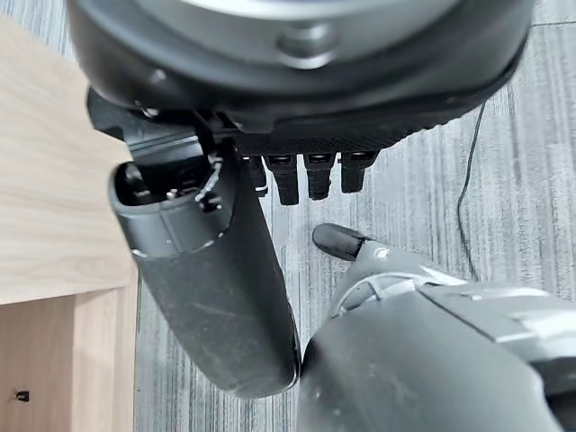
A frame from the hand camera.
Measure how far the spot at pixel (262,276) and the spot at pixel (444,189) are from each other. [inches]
About 21.2 in.

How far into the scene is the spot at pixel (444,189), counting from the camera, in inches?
About 20.1 in.

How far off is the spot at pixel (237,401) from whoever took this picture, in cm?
About 52.4 cm.

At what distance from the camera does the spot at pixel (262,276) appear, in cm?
About 7.1 cm.

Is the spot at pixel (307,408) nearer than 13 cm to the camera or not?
Yes.

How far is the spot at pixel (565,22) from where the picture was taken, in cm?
About 47.8 cm.

